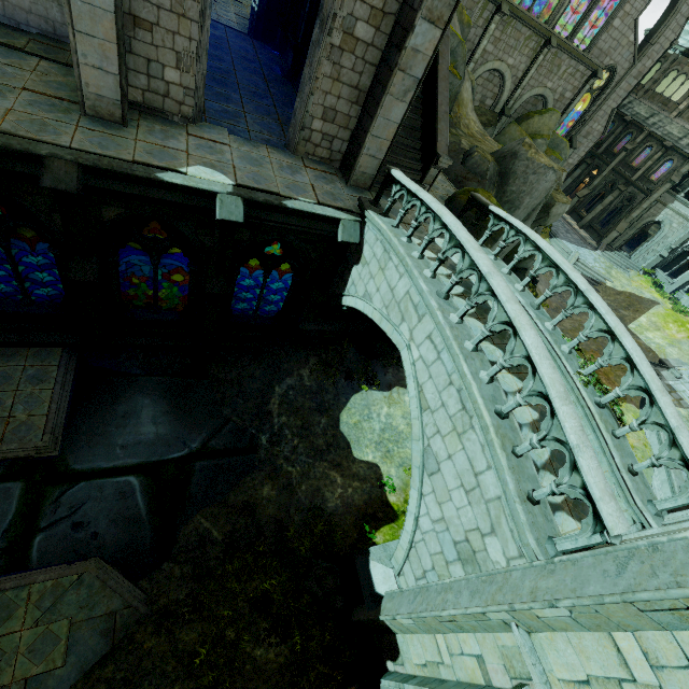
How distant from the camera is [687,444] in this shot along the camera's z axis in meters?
6.04

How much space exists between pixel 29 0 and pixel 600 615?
16.5 meters

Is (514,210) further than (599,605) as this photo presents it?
Yes

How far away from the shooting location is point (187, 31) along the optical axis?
7777 mm

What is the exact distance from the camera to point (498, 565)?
225 inches

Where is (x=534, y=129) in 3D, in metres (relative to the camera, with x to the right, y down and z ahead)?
(14.87, -16.80, 26.95)

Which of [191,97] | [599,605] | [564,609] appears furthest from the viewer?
[191,97]

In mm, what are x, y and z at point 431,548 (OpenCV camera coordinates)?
(1796, 4229, 7141)

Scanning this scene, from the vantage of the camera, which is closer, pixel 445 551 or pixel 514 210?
pixel 445 551

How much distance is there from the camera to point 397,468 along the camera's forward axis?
12.2 meters

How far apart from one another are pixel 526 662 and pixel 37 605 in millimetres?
9343

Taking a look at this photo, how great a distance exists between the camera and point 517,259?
919 cm

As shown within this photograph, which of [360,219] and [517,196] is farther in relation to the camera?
[517,196]

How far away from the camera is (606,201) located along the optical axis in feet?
113

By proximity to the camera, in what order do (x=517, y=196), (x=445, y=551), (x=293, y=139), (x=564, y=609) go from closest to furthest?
(x=564, y=609) → (x=445, y=551) → (x=293, y=139) → (x=517, y=196)

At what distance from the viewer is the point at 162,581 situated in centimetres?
830

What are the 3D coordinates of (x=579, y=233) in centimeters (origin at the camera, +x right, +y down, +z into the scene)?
(2420, -1146, 3544)

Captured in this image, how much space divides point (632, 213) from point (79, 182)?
42.8m

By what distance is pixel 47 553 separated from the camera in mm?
7949

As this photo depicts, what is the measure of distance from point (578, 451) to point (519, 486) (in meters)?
1.14

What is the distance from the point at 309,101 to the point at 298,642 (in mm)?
13791

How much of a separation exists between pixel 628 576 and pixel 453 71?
18017 mm

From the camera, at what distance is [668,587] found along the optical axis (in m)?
3.28
